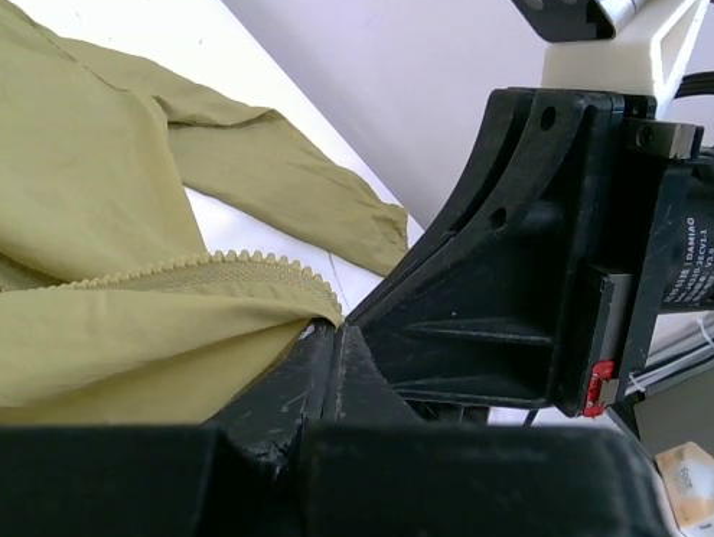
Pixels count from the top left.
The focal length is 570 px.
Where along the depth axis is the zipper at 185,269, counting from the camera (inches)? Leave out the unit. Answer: 6.0
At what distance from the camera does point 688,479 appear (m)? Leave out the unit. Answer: 0.815
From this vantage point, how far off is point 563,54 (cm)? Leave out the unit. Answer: 19.5
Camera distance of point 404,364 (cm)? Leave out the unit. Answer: 19.0
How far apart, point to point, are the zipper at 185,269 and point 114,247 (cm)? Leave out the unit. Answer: 18.4
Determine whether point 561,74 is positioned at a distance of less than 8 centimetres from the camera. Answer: No.
